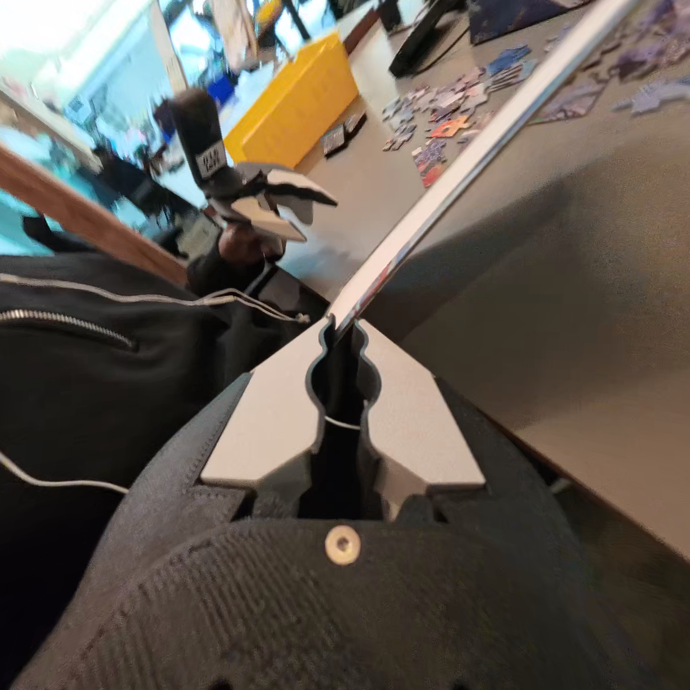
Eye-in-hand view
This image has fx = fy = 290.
Q1. What distance separates the yellow bin near (295, 101) from the camera in inches? Leave out the unit.
A1. 22.1

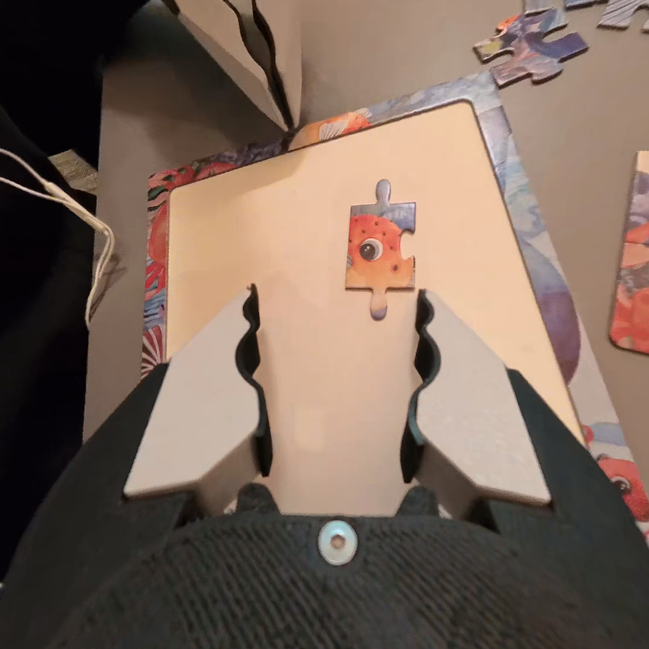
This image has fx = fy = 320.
Q2. What distance separates the puzzle tray near (510, 190) from the camera in inches? Leave out the unit.
A2. 6.0

